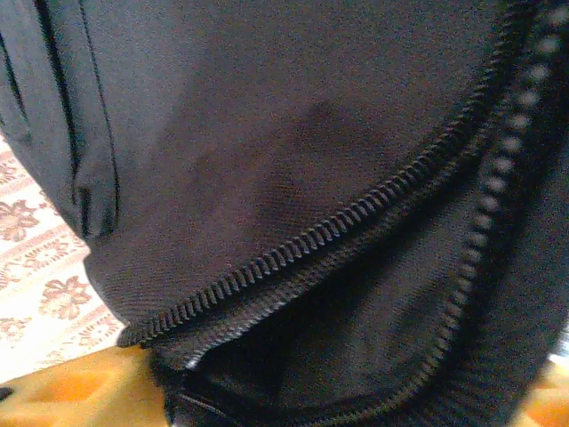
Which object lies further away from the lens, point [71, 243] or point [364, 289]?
point [71, 243]
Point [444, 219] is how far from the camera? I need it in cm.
about 7 cm
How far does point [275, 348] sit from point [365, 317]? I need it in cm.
about 2 cm
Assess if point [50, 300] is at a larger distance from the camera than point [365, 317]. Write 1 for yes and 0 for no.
1
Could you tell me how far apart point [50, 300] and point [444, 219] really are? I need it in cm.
about 60 cm
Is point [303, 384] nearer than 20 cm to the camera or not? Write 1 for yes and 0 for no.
1
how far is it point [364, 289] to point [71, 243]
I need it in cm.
about 59 cm
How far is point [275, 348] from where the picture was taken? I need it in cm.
about 8 cm
